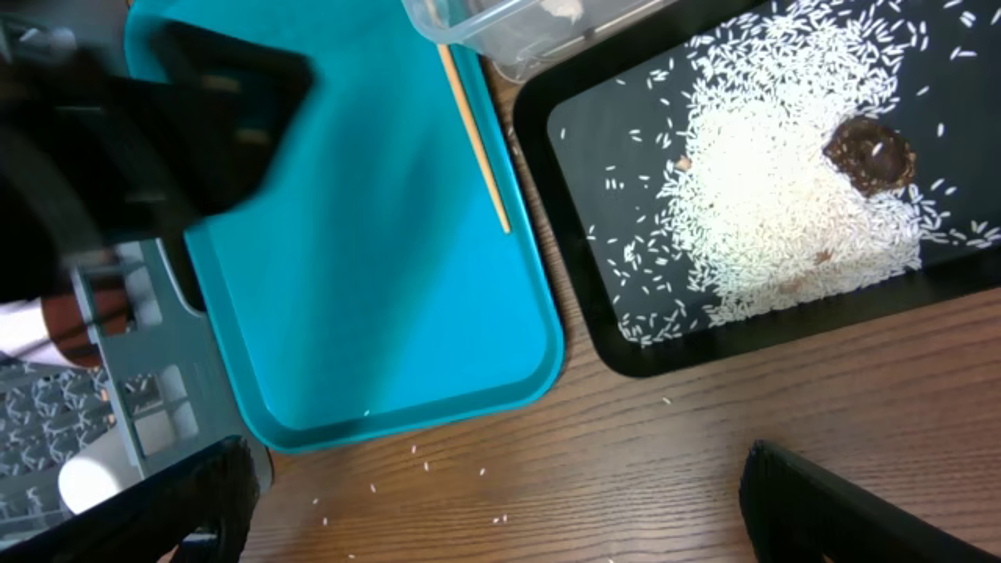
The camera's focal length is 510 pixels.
If the black tray at pixel <961, 272> were pushed to the right in the image, would it end up nearer the photo's centre?
Answer: no
Would you need to add to the black tray at pixel <961, 272>'s x-coordinate to reach the centre's x?
Answer: no
